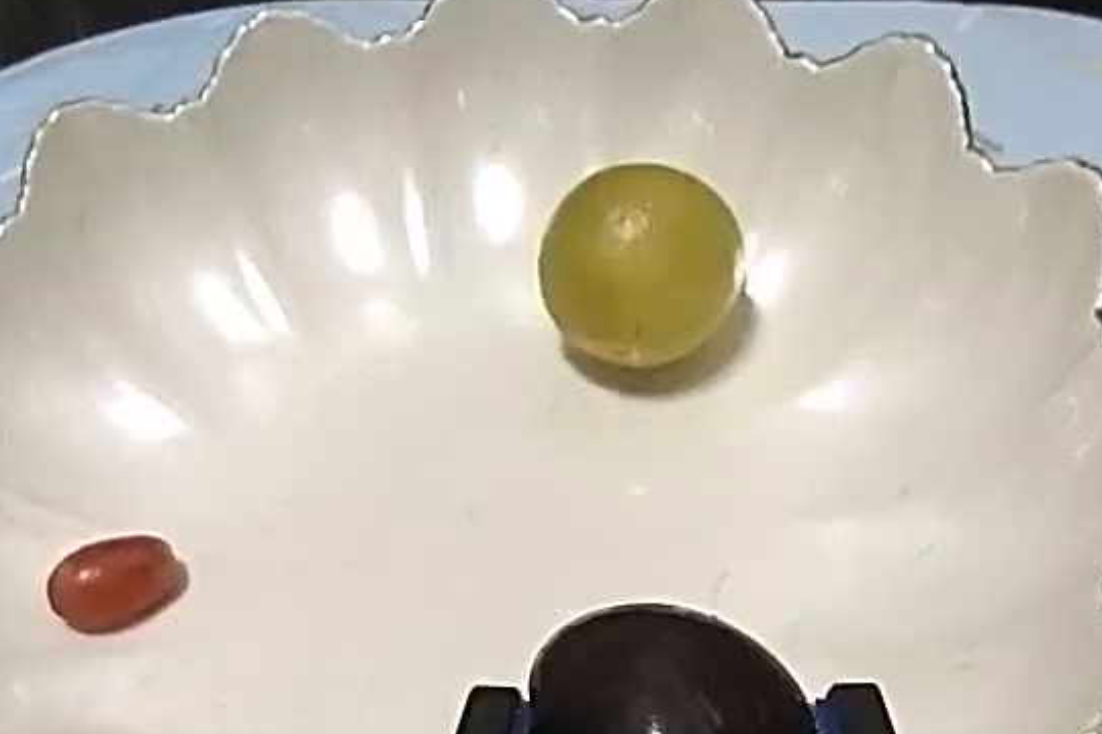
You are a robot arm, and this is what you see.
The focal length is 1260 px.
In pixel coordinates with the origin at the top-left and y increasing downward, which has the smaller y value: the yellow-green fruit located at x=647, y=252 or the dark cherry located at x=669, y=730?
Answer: The yellow-green fruit
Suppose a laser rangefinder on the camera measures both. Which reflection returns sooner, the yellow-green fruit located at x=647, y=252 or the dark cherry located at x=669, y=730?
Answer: The dark cherry
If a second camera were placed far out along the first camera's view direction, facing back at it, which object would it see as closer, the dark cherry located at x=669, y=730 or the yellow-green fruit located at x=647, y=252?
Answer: The yellow-green fruit
